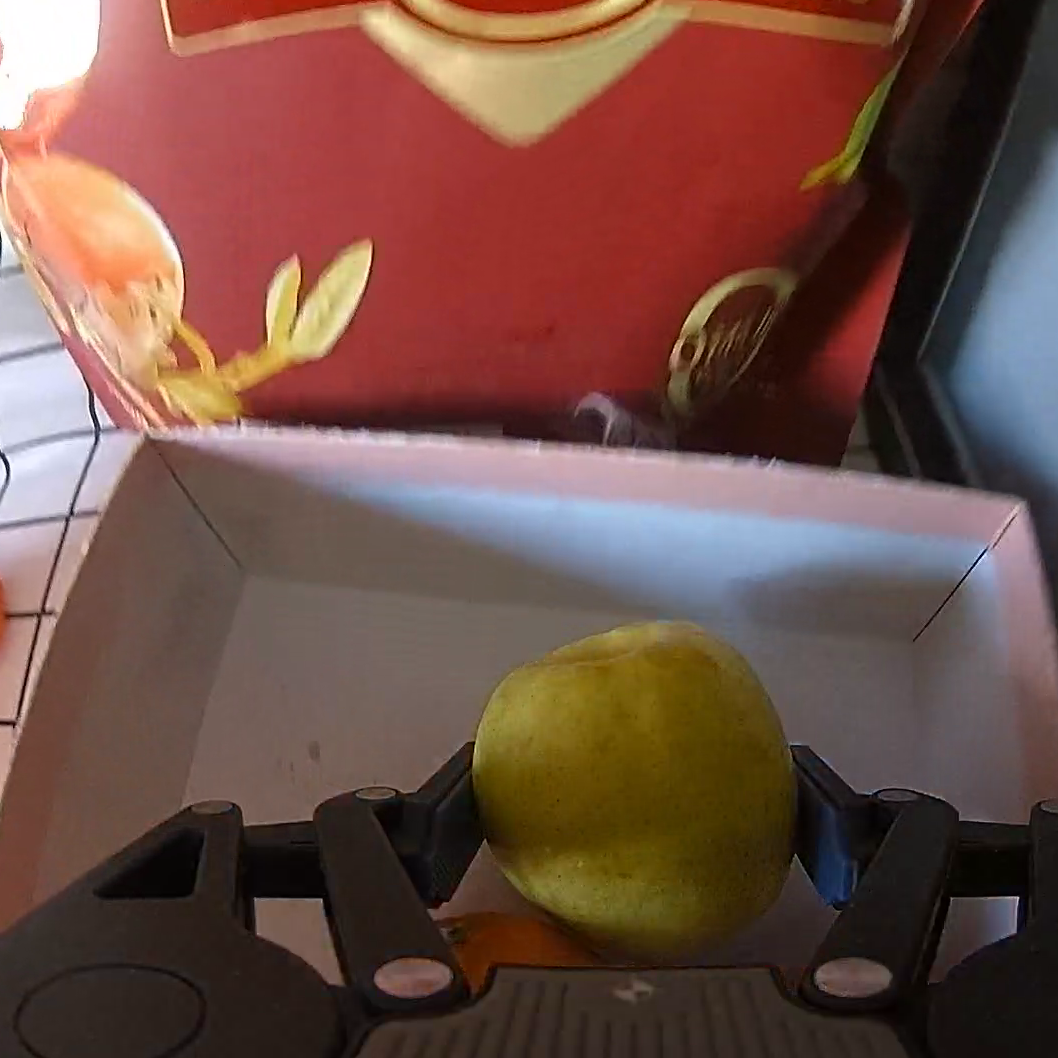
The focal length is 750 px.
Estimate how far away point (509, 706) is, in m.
0.112
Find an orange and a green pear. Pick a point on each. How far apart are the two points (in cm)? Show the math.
Orange: pixel (515, 944), depth ≈ 10.0 cm
Green pear: pixel (635, 789), depth ≈ 9.9 cm
Difference in the image plane ≈ 3.1 cm
Depth difference = 10.0 - 9.9 = 0.1 cm
Straight-line distance = sqrt(difference in the image plane^2 + depth difference^2) = sqrt(3.1^2 + 0.1^2) = 3.1 cm
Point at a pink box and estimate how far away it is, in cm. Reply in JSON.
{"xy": [1035, 669], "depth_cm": 12.6}
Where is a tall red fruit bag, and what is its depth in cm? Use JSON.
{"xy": [465, 179], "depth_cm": 10.7}
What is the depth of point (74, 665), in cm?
12.0
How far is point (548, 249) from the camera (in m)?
0.119
